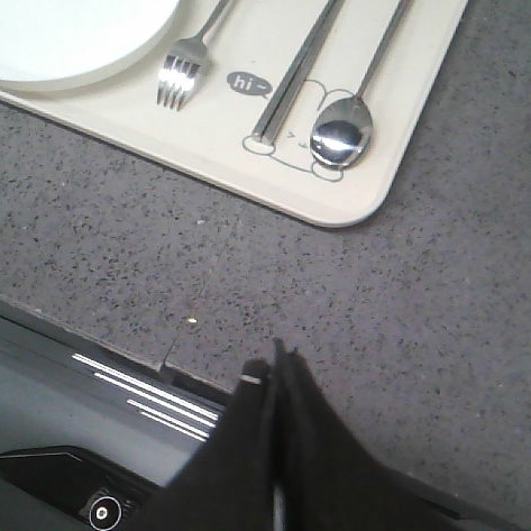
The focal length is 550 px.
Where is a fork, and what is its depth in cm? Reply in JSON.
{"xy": [184, 62], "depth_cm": 37.2}
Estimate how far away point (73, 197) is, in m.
0.34
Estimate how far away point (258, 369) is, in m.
0.11
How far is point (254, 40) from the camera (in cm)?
39.0
